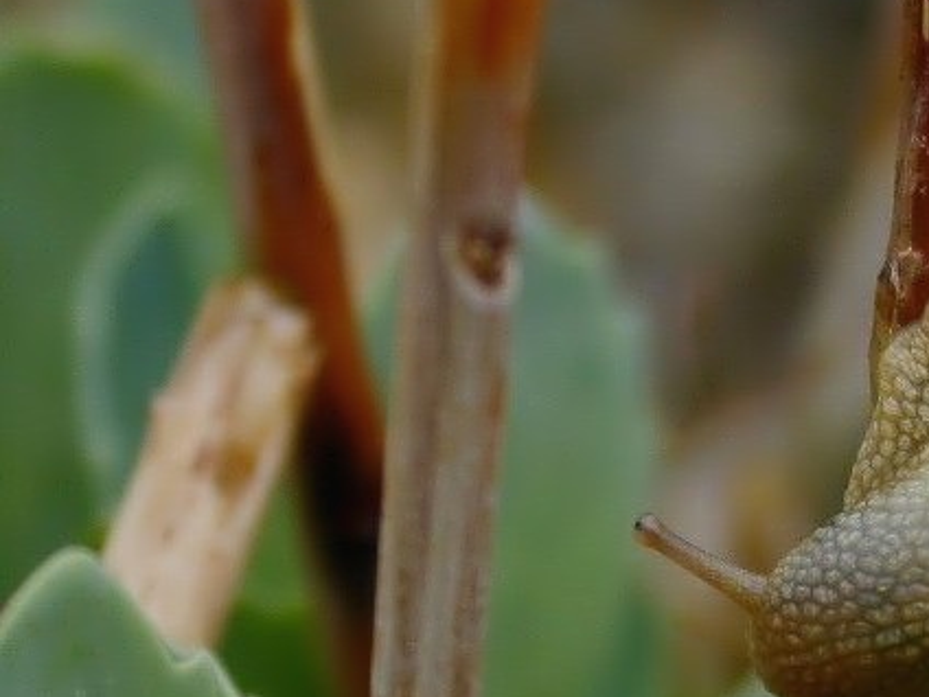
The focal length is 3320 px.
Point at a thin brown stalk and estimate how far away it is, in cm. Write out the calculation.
Position in the image: (213, 461)
Edges: (161, 627), (266, 290)
Span in the image = √((266 - 161)² + (627 - 290)²) = 353 px
Physical span ≈ 1.3 cm
Distance from the camera = focal length · physical span / span in the image = 3320 · 1.3 / 353 = 12.2 cm
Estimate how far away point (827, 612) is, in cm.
11.3
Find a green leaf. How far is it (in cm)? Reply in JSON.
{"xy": [568, 577], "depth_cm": 13.4}
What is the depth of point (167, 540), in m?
0.116
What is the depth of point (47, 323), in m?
0.141
